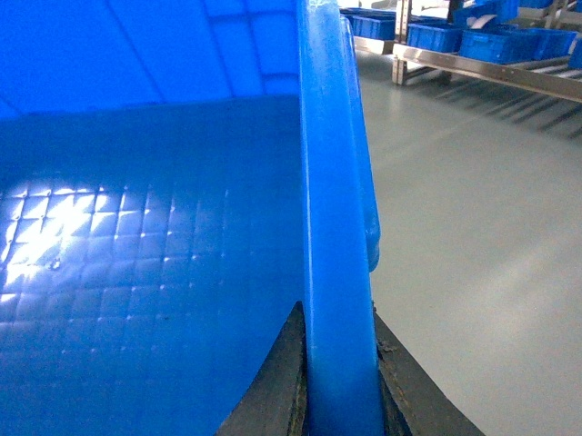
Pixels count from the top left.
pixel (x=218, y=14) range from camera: 0.242 m
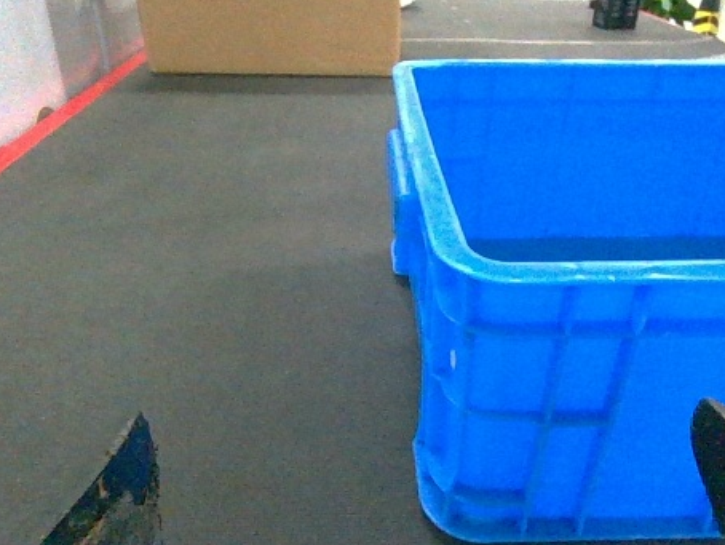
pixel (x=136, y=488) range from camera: 0.088 m
